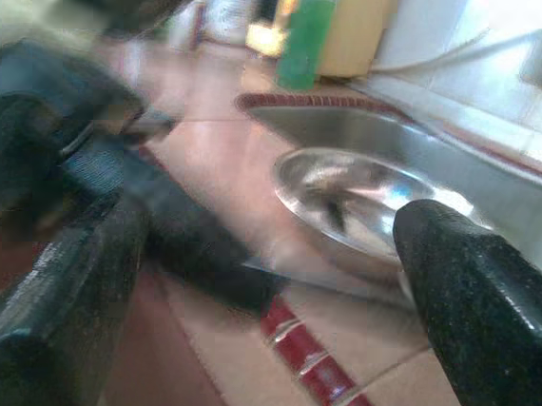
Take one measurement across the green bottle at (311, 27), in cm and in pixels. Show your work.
Physical size: about 5.6 cm
Opposite edges: (290, 22), (327, 32)
Size in the image = sqrt((327 - 290)^2 + (32 - 22)^2) = 38 px
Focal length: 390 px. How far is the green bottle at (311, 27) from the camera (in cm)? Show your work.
Distance from the camera = focal length * physical size / size in the image = 390 * 5.6 / 38 = 57.5 cm
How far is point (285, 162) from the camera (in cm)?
27.4
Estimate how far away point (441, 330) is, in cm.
7.7
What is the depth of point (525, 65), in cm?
55.7
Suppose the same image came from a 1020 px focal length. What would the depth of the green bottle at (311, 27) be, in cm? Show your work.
Distance from the camera = focal length * physical size / size in the image = 1020 * 5.6 / 38 = 150.3 cm
